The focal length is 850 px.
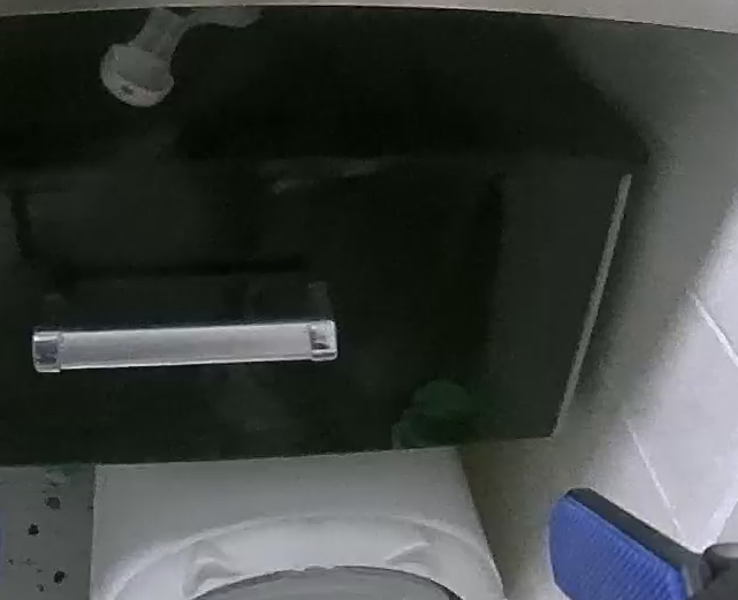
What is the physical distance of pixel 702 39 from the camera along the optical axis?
1.244 ft

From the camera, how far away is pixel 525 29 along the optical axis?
0.51 metres

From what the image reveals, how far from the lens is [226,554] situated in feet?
1.97

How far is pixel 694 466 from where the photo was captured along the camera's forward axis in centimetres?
41.6

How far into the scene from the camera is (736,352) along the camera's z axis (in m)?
0.38

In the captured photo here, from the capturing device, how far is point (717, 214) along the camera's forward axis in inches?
15.16

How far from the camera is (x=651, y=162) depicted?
44.5 cm

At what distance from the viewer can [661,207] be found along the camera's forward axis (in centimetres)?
43.8

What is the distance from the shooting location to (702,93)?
0.39 m
